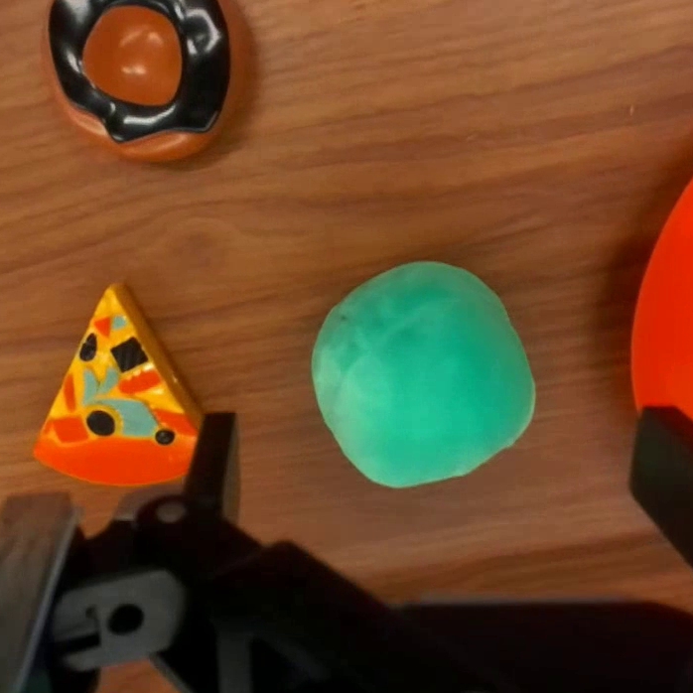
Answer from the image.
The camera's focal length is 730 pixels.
Prompt: teleop here, will the round green plush toy fit between the pads at 4 inches open?
Response: Yes.

Prompt: From where this photo was taken, how far away is the round green plush toy? In inches, please. Leave out the unit.
Response: 7.5

